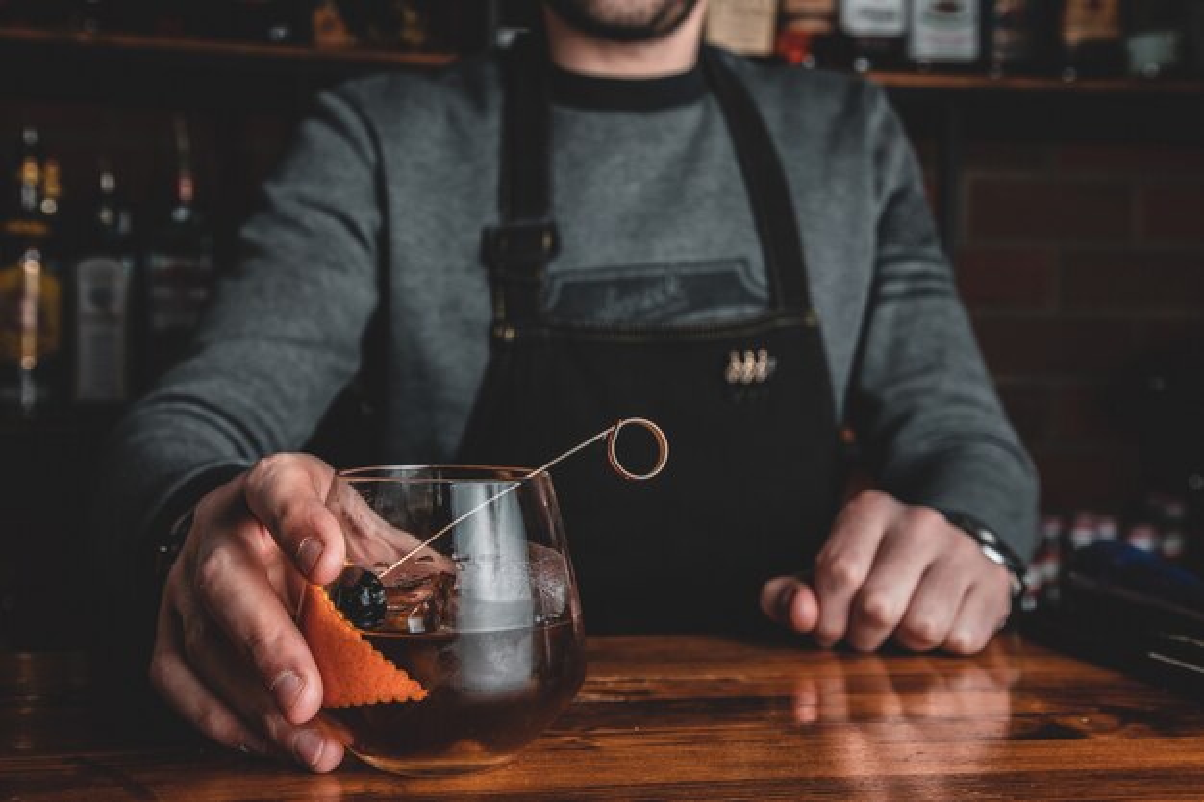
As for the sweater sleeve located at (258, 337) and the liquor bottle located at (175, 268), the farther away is the liquor bottle.
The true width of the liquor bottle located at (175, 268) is 0.07 m.
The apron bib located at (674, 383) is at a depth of 1.76 m.
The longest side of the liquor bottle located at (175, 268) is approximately 0.27 m.
